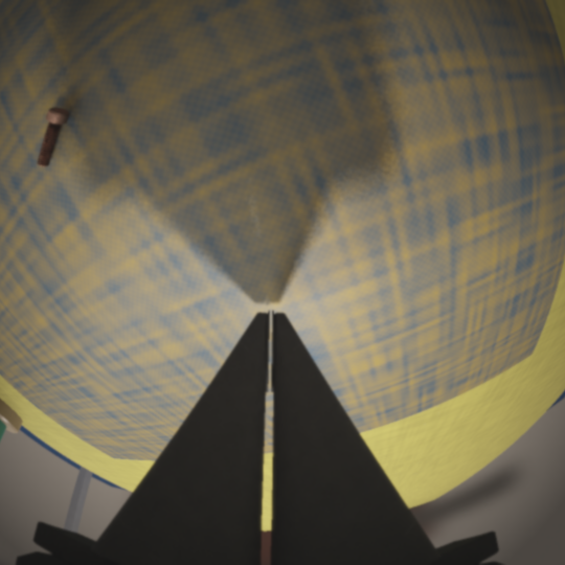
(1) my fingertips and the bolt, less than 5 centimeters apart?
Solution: nope
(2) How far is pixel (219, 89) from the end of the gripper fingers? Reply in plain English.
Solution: The gap between the jaw tips and pixel (219, 89) is about 7.4 centimeters.
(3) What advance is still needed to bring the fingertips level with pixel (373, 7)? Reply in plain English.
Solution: Along the tool axis, pixel (373, 7) sits beyond the tool tip by 1.1 centimeters.
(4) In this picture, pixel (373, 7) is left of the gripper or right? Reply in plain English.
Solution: With the gripper as reference, pixel (373, 7) sits to the right.
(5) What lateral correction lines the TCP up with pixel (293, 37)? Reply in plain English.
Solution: The arm's lateral step to align the jaws with pixel (293, 37) is 0.6 centimeters right.
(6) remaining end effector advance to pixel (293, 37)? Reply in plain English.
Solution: In the pointing direction, the distance still to close between the jaws and pixel (293, 37) is 1.0 centimeters.
